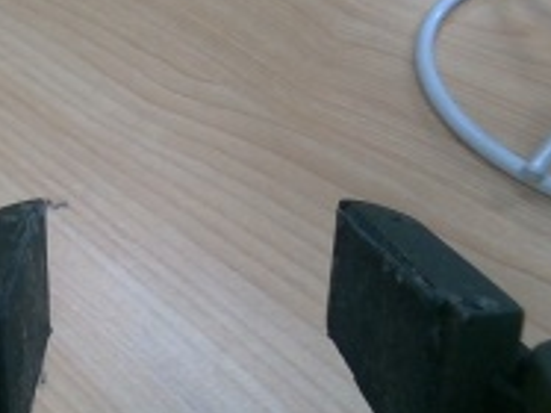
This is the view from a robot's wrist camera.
* **point <187, 69> farther than point <358, 237> by:** 0.127 m.
* **point <310, 352> camera depth:** 0.159 m.
* **depth at point <263, 16>:** 0.250 m.
* **point <358, 10> compared to point <278, 193>, nearer:** Point <278, 193>.
* **viewer distance to point <449, 39>:** 0.244 m.
* **point <310, 352> distance from point <263, 16>:** 0.142 m.
